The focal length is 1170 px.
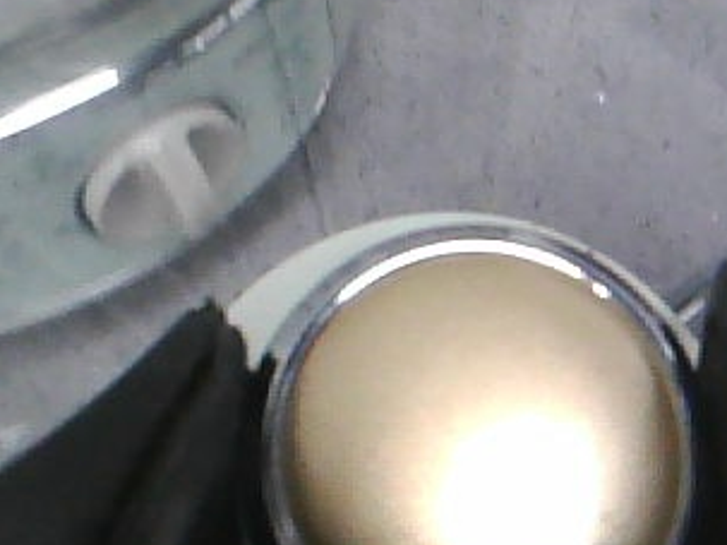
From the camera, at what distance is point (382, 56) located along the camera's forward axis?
39.8cm

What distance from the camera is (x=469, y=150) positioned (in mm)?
387

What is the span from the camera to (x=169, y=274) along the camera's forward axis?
35.8cm

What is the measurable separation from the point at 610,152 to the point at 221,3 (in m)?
0.185

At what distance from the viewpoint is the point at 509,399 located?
10.7 centimetres

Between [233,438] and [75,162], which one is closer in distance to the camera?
[233,438]

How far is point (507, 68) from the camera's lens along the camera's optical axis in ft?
1.321

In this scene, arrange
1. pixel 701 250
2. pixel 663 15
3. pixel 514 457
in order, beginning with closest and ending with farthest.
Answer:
1. pixel 514 457
2. pixel 701 250
3. pixel 663 15

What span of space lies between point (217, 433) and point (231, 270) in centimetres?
25.6

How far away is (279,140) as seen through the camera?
0.303 metres

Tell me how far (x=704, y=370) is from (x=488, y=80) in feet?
0.971

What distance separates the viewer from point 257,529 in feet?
0.352

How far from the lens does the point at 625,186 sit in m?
0.389

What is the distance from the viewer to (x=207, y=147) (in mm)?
268

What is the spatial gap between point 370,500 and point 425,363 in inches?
0.51

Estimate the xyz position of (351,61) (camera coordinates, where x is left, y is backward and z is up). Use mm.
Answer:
(4, -395, 71)

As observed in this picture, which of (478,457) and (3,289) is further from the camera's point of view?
(3,289)

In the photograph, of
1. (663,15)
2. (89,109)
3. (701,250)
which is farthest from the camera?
(663,15)

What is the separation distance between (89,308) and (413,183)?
0.341 ft

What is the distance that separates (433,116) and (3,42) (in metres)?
0.191

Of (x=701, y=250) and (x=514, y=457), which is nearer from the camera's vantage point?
(x=514, y=457)

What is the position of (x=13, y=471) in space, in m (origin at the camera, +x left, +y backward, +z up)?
(0.024, -0.088, -0.014)

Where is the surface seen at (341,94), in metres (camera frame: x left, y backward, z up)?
(0.007, -0.388, 0.059)
